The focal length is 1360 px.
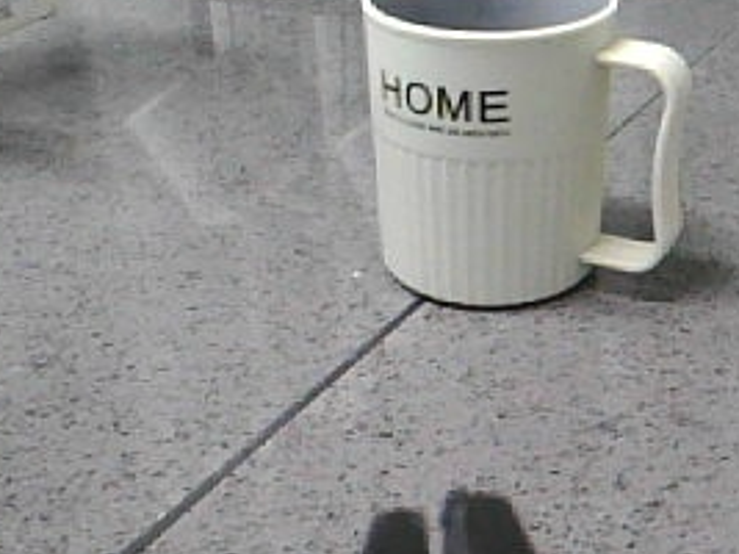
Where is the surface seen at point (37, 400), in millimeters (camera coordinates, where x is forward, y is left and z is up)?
(415, 99, -37)

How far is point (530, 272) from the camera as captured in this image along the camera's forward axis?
0.438m

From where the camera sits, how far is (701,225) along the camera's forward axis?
0.492 metres

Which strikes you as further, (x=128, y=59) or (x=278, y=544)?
(x=128, y=59)

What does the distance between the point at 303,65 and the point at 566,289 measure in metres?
0.259

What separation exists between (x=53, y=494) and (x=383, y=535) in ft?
0.935

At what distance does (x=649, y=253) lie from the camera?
17.42 inches

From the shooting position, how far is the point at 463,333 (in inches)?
17.11

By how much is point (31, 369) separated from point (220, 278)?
0.243 ft

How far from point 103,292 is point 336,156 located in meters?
0.132

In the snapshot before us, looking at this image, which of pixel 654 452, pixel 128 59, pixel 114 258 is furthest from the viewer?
pixel 128 59

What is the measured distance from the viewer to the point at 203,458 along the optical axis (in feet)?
1.261

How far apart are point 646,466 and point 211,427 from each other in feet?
0.406

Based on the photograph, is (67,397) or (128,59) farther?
(128,59)

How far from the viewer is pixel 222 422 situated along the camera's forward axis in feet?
1.308

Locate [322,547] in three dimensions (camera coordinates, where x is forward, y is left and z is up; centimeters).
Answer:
(34.9, 1.2, -6.8)

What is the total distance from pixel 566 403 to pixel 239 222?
16.7cm

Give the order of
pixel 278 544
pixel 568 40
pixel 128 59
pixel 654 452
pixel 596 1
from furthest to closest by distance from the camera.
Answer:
1. pixel 128 59
2. pixel 596 1
3. pixel 568 40
4. pixel 654 452
5. pixel 278 544

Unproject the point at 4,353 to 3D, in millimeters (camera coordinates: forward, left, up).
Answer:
(440, 115, -24)

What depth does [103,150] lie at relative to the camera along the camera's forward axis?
0.581 metres

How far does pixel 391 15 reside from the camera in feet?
1.450

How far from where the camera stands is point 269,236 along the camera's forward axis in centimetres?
50.2

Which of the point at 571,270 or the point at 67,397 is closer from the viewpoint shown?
the point at 67,397
